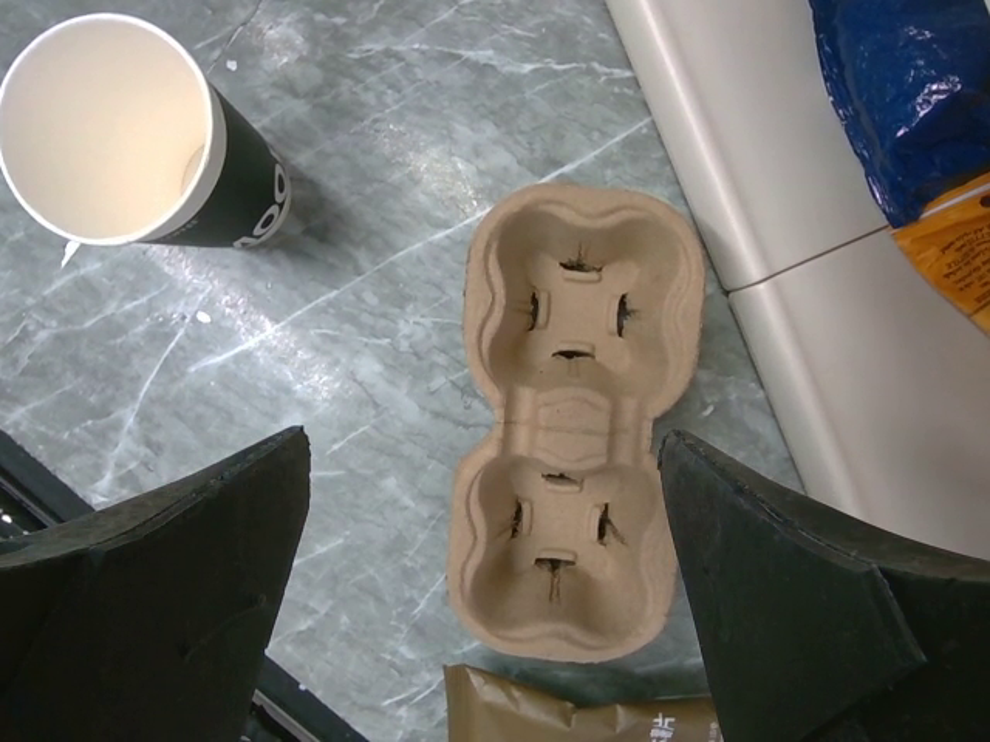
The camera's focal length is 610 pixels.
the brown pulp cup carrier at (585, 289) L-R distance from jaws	right 44mm
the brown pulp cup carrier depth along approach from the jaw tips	147mm
